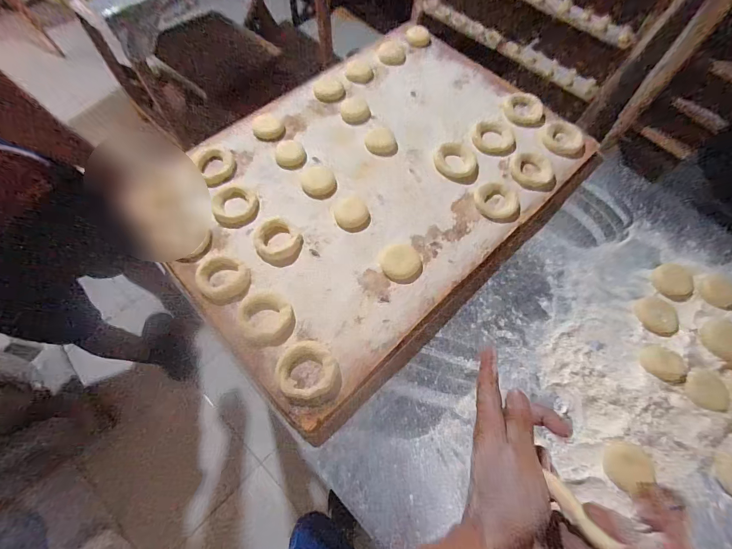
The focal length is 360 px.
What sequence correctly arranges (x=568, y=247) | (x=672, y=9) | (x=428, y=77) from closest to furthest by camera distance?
(x=568, y=247), (x=428, y=77), (x=672, y=9)

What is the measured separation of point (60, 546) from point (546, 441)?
1.350m

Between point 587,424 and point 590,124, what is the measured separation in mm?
1440

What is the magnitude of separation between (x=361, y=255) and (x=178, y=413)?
45.76 inches

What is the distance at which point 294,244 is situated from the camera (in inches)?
18.22

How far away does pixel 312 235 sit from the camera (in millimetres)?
485

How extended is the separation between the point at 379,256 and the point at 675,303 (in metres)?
0.388

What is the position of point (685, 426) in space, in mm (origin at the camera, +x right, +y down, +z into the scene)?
(354, 168, 396)

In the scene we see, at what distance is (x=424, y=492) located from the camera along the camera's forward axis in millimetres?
365

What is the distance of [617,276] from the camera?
49.3 cm

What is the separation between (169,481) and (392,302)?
122.5 cm

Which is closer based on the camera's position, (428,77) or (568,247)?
(568,247)

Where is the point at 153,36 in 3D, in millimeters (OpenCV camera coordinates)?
(-686, -767, 1154)

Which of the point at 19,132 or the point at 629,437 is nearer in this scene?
the point at 629,437

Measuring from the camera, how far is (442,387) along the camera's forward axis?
41.9 centimetres

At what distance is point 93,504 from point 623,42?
224.9 centimetres

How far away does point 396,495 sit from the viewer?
0.364 m

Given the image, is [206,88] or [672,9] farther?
[206,88]

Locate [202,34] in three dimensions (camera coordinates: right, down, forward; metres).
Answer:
(-0.685, -1.008, 1.501)

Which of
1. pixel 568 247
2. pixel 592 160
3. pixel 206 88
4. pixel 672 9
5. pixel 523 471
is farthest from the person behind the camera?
pixel 206 88

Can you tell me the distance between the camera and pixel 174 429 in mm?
1252

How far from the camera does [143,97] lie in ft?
5.151

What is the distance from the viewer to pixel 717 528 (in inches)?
14.26
